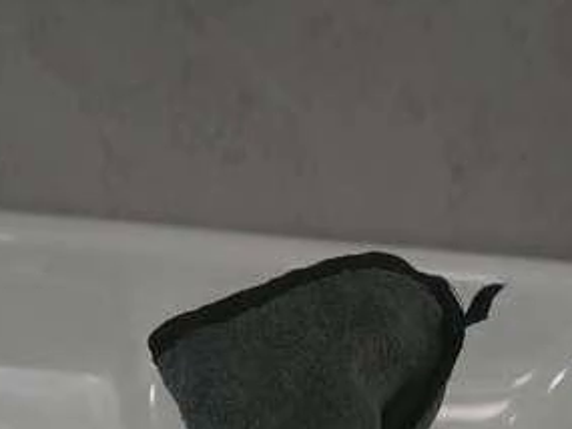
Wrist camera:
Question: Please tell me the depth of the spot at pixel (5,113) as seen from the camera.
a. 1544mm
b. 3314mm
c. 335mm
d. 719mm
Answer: c

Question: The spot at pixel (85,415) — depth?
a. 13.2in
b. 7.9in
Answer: a

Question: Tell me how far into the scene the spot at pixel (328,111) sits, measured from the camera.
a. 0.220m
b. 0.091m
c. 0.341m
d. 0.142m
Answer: c

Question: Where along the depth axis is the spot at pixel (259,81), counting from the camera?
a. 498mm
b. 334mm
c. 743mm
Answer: b

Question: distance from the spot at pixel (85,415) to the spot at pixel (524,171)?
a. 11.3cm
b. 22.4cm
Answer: b

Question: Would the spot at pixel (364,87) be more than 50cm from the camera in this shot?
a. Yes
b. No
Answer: b

